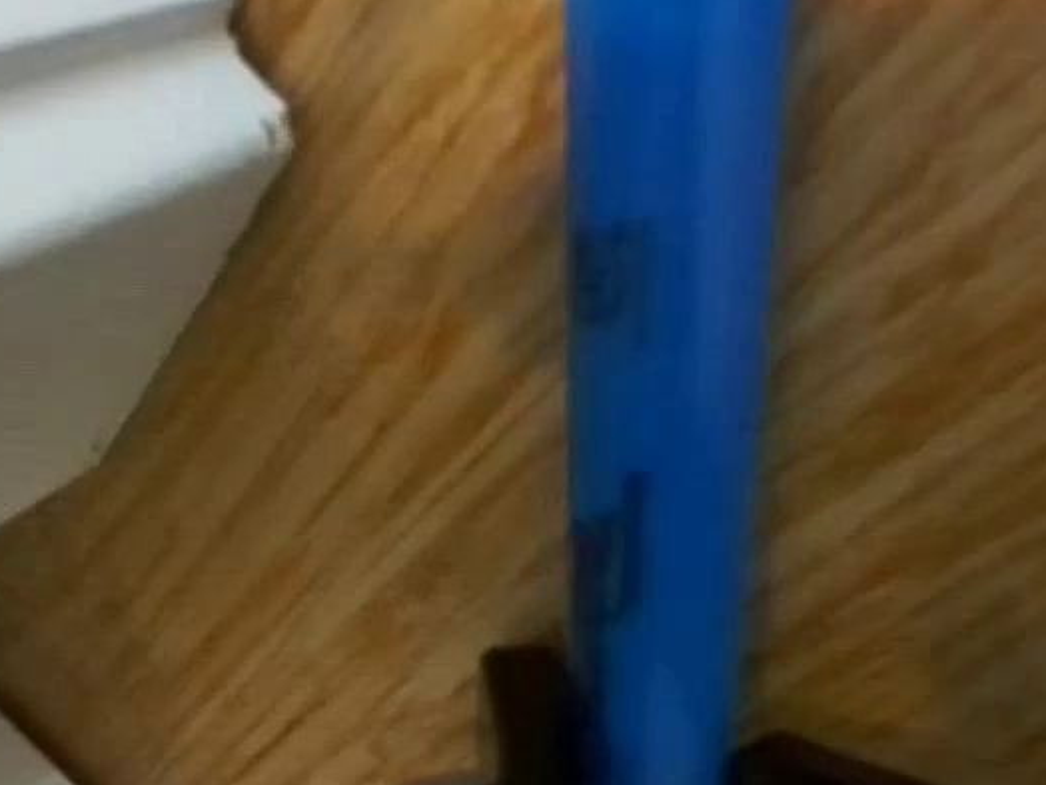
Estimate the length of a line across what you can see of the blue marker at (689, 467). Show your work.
Real size: about 1.8 cm
Endpoints: (567, 458), (758, 473)
Size in the image = sqrt((758 - 567)^2 + (473 - 458)^2) = 192 px
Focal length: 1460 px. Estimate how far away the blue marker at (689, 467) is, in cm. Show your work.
Distance from the camera = focal length * real size / size in the image = 1460 * 1.8 / 192 = 13.7 cm
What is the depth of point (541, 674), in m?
0.16
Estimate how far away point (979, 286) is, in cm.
12.9
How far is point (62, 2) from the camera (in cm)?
12.4
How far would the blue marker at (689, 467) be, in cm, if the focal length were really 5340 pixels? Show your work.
Distance from the camera = focal length * real size / size in the image = 5340 * 1.8 / 192 = 50.1 cm
